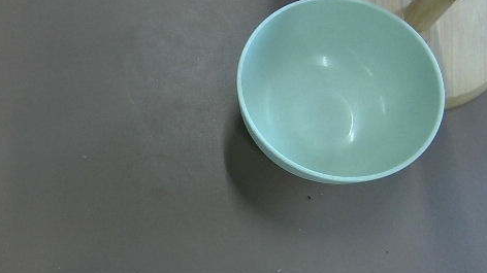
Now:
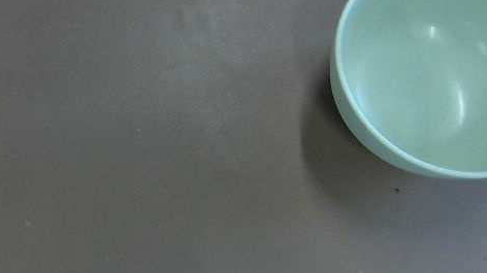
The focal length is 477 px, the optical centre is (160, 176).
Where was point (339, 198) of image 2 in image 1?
[259, 206]
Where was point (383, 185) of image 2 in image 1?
[296, 194]
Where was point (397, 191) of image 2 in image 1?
[309, 198]
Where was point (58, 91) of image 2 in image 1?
[15, 127]
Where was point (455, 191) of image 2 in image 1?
[359, 195]
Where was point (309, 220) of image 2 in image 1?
[233, 227]
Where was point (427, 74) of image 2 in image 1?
[329, 97]
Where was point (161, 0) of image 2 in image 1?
[103, 46]
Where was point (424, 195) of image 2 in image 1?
[332, 200]
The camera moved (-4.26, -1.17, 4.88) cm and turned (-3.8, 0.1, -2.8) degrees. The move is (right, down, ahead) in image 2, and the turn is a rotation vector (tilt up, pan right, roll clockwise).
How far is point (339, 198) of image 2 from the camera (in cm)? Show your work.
Same point in image 1: (259, 206)
Lens distortion: small
With the camera's turn undone = (259, 206) rotated by (3.8, -0.1, 2.8) degrees = (257, 179)
Disparity in x = 257 − 339 = -82 px
Pixels from centre = 257 − 160 = 97 px
Depth = (focal length × move right − pixels from centre × move ahead) ÷ disparity = (477 × (-4.26) − 97 × 4.88) ÷ (-82) = (-2032.02 − 473.36) ÷ (-82) = -2505.38 ÷ (-82) = 30.6 cm
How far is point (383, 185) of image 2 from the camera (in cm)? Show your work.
Same point in image 1: (296, 194)
Lens distortion: small
With the camera's turn undone = (296, 194) rotated by (3.8, -0.1, 2.8) degrees = (295, 169)
Disparity in x = 295 − 383 = -88 px
Pixels from centre = 295 − 160 = 135 px
Depth = (focal length × move right − pixels from centre × move ahead) ÷ disparity = (477 × (-4.26) − 135 × 4.88) ÷ (-88) = (-2032.02 − 658.8) ÷ (-88) = -2690.82 ÷ (-88) = 30.6 cm
